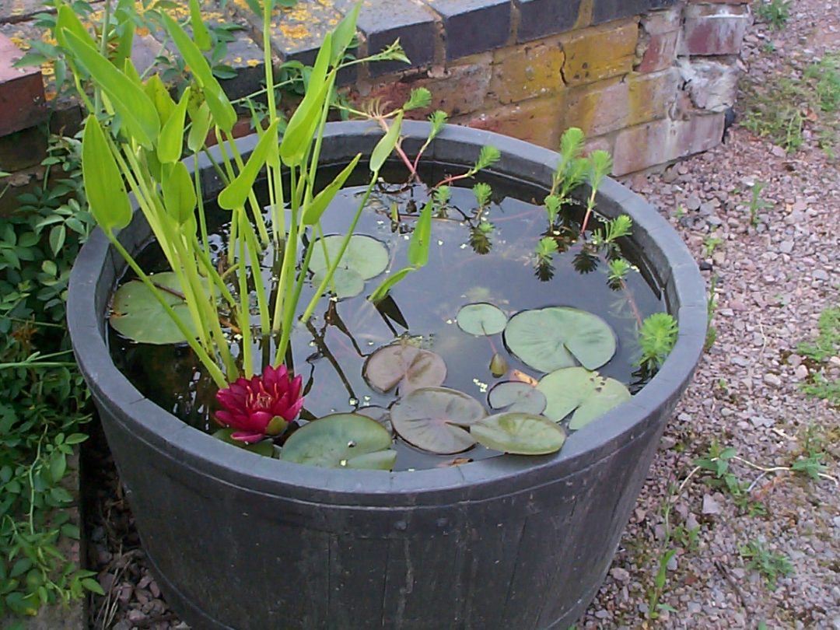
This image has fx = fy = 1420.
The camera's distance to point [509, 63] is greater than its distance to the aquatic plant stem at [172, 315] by 0.68 metres.
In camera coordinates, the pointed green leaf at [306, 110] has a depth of 1.55 metres.
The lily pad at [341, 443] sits 1.67 metres from the camera.
